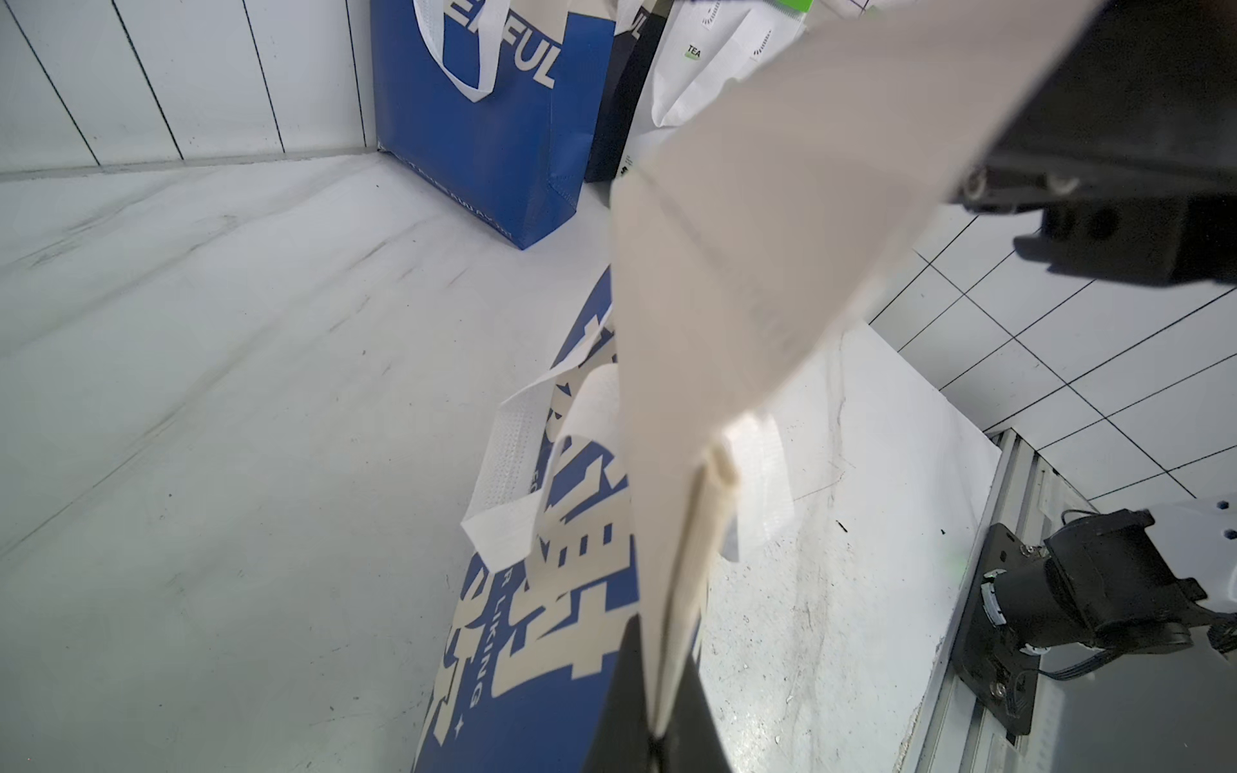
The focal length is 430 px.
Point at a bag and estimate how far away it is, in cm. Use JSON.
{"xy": [496, 140], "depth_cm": 38.6}
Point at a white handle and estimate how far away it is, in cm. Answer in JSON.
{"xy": [491, 41], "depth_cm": 34.6}
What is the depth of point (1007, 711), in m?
0.367
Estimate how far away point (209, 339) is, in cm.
28.8
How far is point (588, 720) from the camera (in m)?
0.104
